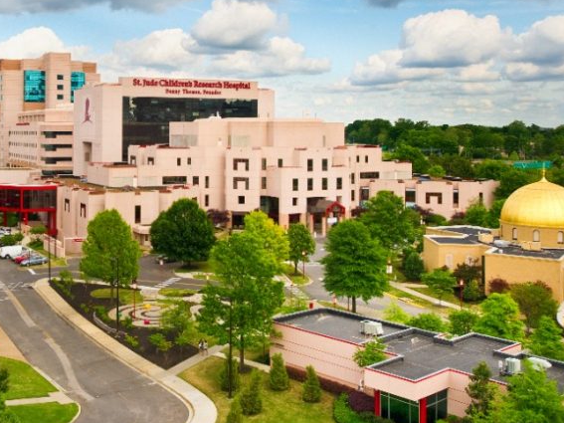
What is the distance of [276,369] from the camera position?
5263 cm

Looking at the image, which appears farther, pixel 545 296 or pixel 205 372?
pixel 545 296

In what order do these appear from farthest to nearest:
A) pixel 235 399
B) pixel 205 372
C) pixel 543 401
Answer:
pixel 205 372 → pixel 235 399 → pixel 543 401

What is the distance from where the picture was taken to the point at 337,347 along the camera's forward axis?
52240 mm

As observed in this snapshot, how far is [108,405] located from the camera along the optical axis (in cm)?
4972

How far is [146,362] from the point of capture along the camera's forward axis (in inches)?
2312

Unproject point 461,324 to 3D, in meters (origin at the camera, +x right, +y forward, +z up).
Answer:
(12.91, 56.92, -8.18)

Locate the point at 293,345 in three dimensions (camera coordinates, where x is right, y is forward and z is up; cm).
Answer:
(84, 5578, -947)

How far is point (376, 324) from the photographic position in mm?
53554

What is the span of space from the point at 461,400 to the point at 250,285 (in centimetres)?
1726

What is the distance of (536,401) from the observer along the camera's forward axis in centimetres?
3506

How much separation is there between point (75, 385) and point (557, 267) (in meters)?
47.8

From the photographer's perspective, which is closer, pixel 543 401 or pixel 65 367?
pixel 543 401

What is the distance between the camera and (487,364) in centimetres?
4757

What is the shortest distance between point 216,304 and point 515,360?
20.8 metres

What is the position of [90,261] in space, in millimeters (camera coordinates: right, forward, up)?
(-18361, 76131, -4768)

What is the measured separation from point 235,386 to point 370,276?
74.5ft

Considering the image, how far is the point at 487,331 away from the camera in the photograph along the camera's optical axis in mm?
55607

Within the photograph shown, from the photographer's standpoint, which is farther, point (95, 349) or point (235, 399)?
point (95, 349)

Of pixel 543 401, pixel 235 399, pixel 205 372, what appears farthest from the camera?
pixel 205 372

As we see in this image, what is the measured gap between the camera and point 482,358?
1928 inches

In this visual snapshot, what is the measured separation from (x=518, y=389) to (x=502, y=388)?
746 centimetres

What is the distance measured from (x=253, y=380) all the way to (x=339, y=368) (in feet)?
19.8
